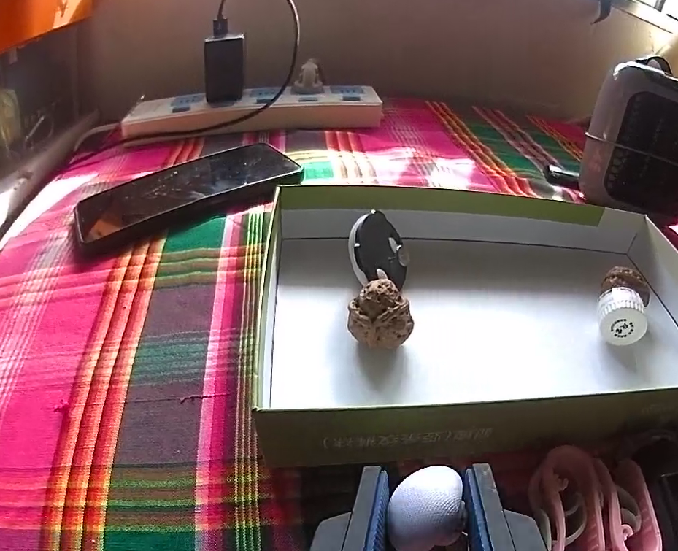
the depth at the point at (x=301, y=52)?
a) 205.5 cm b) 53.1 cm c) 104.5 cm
b)
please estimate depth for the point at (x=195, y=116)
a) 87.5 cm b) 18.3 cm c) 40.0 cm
c)
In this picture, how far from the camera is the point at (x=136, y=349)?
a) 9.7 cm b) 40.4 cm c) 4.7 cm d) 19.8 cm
d)
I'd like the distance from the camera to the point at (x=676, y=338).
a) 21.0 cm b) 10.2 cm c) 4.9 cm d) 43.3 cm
a)
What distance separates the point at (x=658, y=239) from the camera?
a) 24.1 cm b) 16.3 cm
a)
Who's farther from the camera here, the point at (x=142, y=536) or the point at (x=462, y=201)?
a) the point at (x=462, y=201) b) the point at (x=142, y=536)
a)
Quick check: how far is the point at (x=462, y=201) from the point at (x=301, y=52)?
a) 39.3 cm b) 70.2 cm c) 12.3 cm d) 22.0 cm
a)
